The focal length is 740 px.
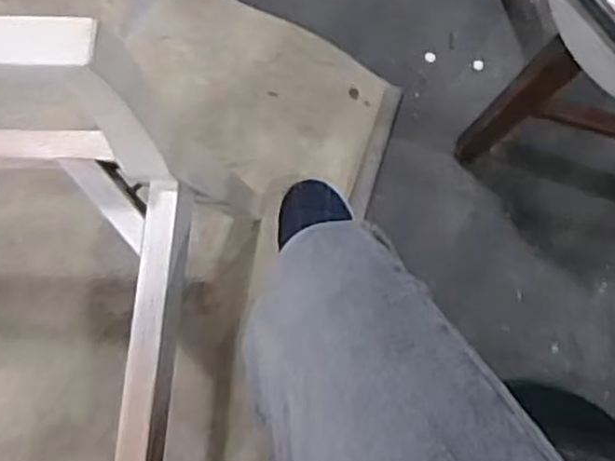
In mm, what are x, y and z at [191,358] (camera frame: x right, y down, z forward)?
(-148, 164, 1008)

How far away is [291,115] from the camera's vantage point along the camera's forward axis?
1.057 metres

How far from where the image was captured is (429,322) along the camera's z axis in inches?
20.20

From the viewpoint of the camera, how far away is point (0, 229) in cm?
107.1

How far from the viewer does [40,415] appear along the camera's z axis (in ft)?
3.472

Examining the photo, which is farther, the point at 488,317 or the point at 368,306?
the point at 488,317

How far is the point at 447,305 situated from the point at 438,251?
0.072 m

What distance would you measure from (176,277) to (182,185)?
0.076 m

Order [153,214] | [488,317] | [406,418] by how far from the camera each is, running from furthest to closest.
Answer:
[488,317], [153,214], [406,418]

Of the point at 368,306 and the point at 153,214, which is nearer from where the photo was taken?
the point at 368,306

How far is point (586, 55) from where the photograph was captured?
62.2 centimetres

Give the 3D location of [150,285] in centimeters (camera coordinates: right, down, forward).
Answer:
(-12.3, 4.2, 61.1)

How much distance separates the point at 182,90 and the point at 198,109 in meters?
0.036

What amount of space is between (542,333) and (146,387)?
601 millimetres

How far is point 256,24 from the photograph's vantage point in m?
1.069

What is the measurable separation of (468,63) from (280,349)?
668 millimetres

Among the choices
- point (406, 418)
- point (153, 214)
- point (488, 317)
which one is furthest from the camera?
point (488, 317)

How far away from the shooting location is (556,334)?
100.6cm

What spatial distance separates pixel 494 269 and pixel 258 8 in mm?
504

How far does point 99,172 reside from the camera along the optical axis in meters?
0.622

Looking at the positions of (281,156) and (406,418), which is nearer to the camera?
(406,418)

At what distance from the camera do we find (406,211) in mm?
1023

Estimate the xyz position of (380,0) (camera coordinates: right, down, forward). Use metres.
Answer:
(0.108, -0.340, 1.068)
